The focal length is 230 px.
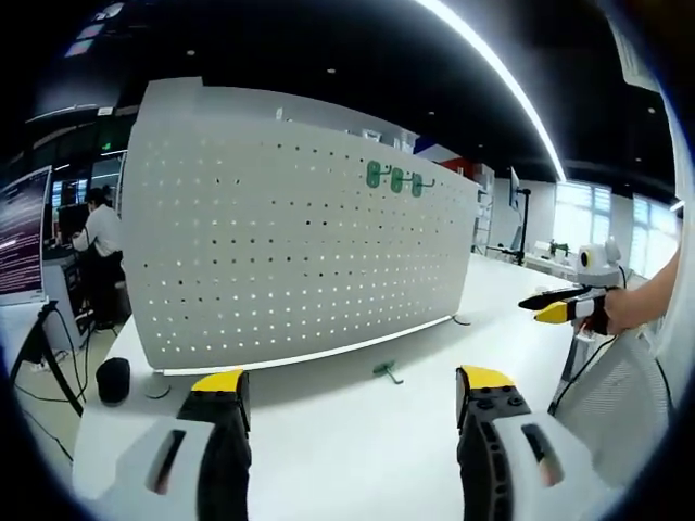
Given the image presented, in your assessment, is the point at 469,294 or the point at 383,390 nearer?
the point at 383,390

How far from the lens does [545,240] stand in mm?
3942

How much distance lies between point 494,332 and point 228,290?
0.604 metres

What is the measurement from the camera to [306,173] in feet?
0.969

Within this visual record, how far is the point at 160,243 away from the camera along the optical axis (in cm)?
21.5

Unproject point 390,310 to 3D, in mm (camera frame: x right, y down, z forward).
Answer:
(78, 92, 446)

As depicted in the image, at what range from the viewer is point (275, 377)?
0.316 meters

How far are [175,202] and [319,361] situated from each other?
332 millimetres

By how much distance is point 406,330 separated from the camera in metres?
0.504

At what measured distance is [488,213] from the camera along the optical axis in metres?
4.116

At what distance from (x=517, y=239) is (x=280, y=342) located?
7.466 ft

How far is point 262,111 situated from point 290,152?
2.793m

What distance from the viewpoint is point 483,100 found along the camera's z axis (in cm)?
211.4

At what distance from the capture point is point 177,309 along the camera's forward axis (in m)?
0.244

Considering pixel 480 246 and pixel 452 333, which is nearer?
pixel 452 333

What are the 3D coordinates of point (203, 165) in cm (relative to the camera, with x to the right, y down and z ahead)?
(-18.2, -12.3, 22.3)

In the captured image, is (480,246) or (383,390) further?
(480,246)

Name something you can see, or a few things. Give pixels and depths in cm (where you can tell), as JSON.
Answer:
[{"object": "white table", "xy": [358, 445], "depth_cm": 20.9}, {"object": "white perforated mounting plate", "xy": [293, 261], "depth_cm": 31.9}, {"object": "person", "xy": [103, 233]}]
